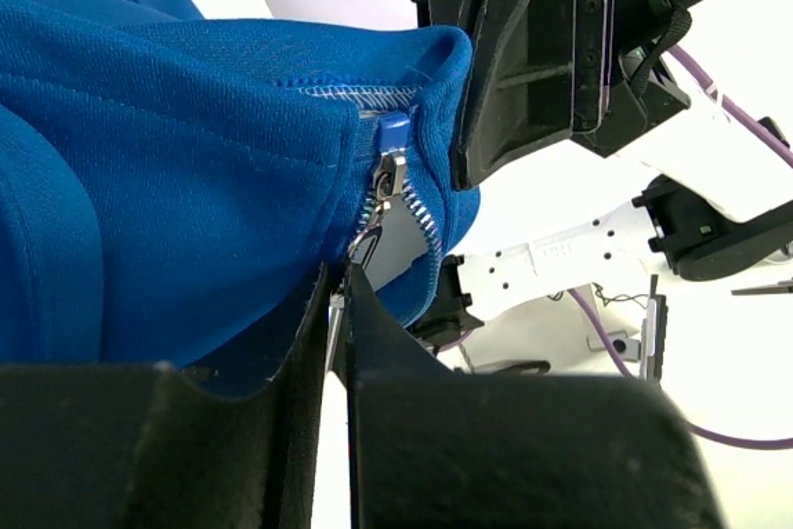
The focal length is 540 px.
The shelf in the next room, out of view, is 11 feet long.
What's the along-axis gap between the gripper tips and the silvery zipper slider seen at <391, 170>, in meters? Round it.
The remaining forward travel before the fingers are even with the silvery zipper slider seen at <391, 170> is 0.01 meters.

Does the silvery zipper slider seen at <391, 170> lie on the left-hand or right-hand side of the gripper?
Measured against the claw, the silvery zipper slider seen at <391, 170> lies right.

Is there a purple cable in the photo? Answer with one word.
Yes

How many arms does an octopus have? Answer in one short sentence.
An octopus has eight arms.

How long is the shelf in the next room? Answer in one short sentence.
The shelf in the next room is 11 feet long.

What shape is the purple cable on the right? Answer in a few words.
Long, thin and curved

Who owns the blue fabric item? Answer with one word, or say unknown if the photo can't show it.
Unknown

